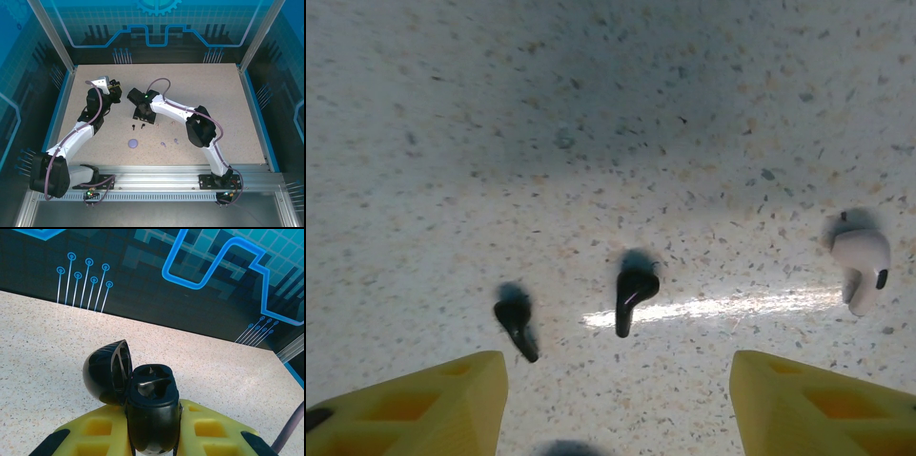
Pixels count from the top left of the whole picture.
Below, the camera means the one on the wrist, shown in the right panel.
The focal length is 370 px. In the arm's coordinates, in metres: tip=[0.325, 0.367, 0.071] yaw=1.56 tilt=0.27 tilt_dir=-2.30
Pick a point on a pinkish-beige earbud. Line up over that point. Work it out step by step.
Pinkish-beige earbud: at (861, 266)
Going straight down, the gripper lands at: (643, 289)
Error right in the picture ≈ 0.071 m
Error up in the picture ≈ 0.014 m
Picture right, in the arm's axes = (cos(yaw), sin(yaw)) = (cos(1.56), sin(1.56)) = (0.011, 1.000)
Picture up, in the arm's axes = (-sin(yaw), cos(yaw)) = (-1.000, 0.011)
Move = error right · picture right + error up · picture up = 0.071 · (0.011, 1.000) + 0.014 · (-1.000, 0.011) = (-0.013, 0.071) m
Target = tip + move = (0.325, 0.367) + (-0.013, 0.071) = (0.312, 0.438) m
Length of the move = √((-0.013)² + 0.071²) = 0.072 m
Lined up already (within 0.02 m)? 0.072 ≥ 0.02, so no
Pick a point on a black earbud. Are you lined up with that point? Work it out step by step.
Black earbud: at (633, 293)
Going straight down, the gripper lands at: (643, 289)
Error right in the picture ≈ -0.003 m
Error up in the picture ≈ -0.001 m
Picture right, in the arm's axes = (cos(yaw), sin(yaw)) = (cos(1.56), sin(1.56)) = (0.011, 1.000)
Picture up, in the arm's axes = (-sin(yaw), cos(yaw)) = (-1.000, 0.011)
Move = error right · picture right + error up · picture up = -0.003 · (0.011, 1.000) + (-0.001) · (-1.000, 0.011) = (0.001, -0.003) m
Target = tip + move = (0.325, 0.367) + (0.001, -0.003) = (0.326, 0.364) m
Length of the move = √(0.001² + (-0.003)²) = 0.003 m
Lined up (within 0.02 m)? 0.003 < 0.02, so yes
